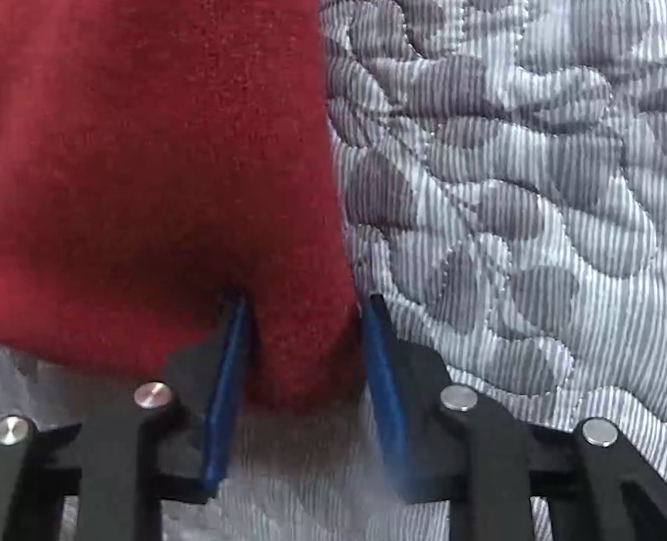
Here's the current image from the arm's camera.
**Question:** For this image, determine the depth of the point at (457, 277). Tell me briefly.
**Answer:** Estimated at 11.9 cm.

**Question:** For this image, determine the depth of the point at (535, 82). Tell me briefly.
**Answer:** Estimated at 10.0 cm.

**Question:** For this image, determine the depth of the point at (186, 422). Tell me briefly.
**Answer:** Estimated at 8.0 cm.

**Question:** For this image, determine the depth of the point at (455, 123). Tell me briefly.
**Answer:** Estimated at 11.2 cm.

